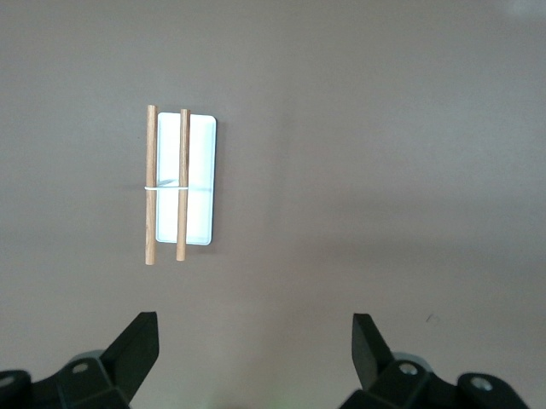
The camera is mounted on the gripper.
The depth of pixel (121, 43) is fifty-nine centimetres.
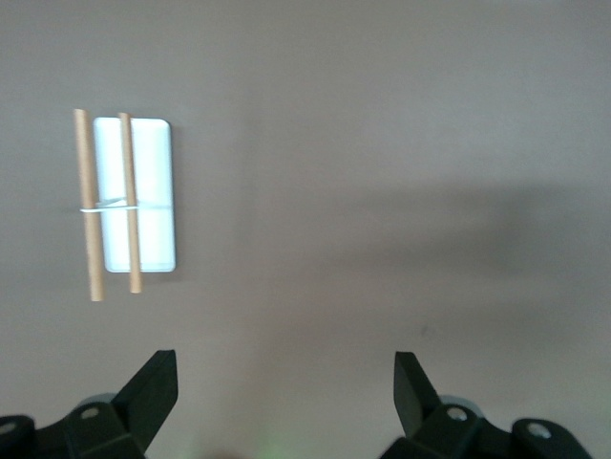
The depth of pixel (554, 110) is sixty-five centimetres.
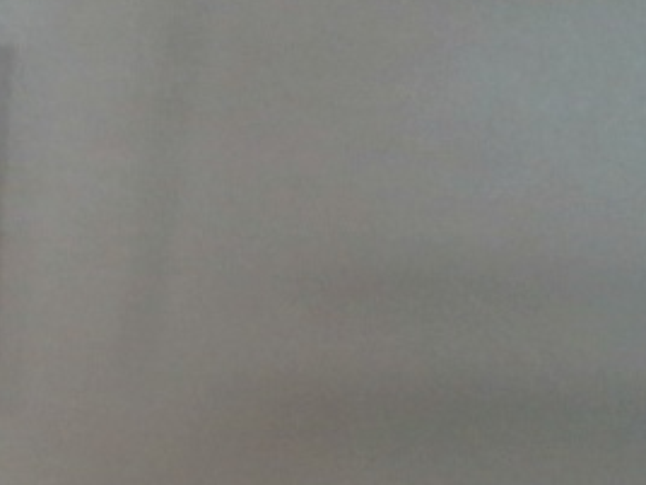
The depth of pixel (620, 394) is sixty-nine centimetres.
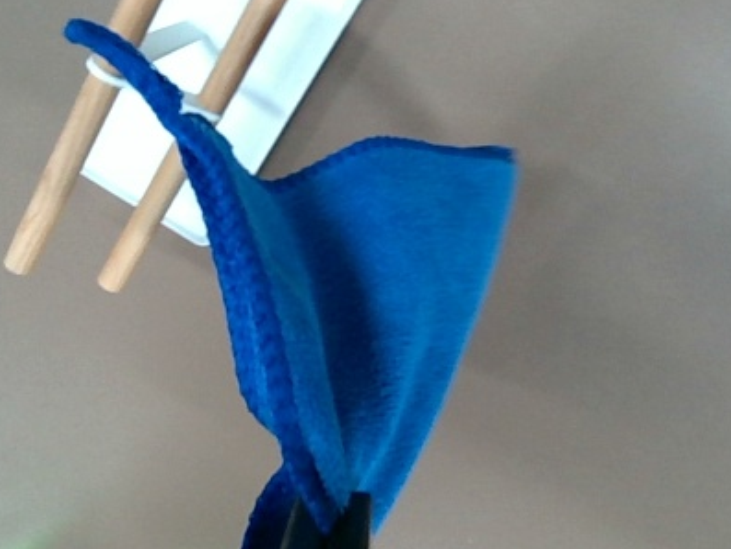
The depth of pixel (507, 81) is forty-three centimetres.
